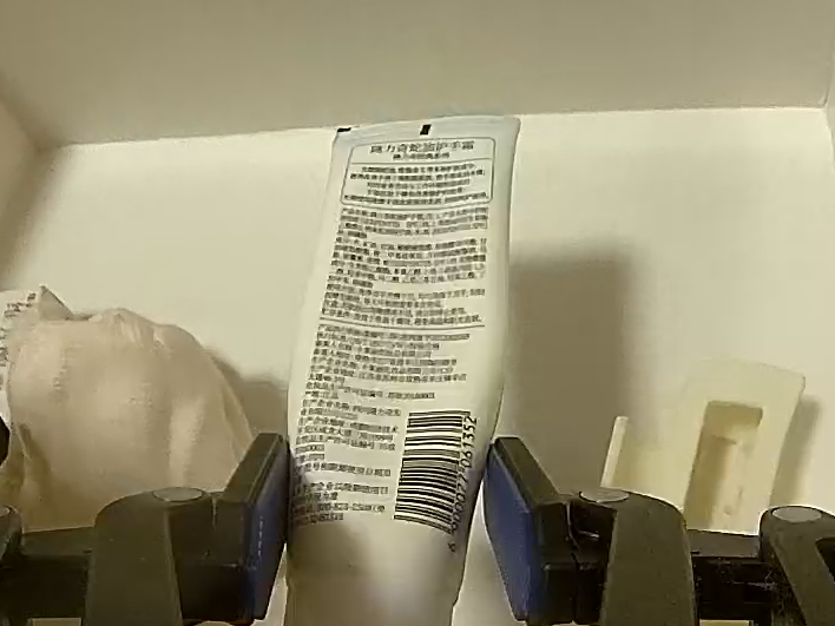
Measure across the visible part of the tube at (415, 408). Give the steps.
Real size ≈ 3.6 cm
Edges: (288, 400), (498, 414)
Apparent size = √((498 - 288)² + (414 - 400)²) = 210 px
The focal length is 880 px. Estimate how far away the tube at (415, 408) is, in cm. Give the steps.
Distance = focal length × real size / apparent size = 880 × 3.6 / 210 = 15.1 cm
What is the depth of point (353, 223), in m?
0.172
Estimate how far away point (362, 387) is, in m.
0.148
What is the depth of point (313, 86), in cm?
32.1
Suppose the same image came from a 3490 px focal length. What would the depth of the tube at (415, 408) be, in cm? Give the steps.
Distance = focal length × real size / apparent size = 3490 × 3.6 / 210 = 59.8 cm
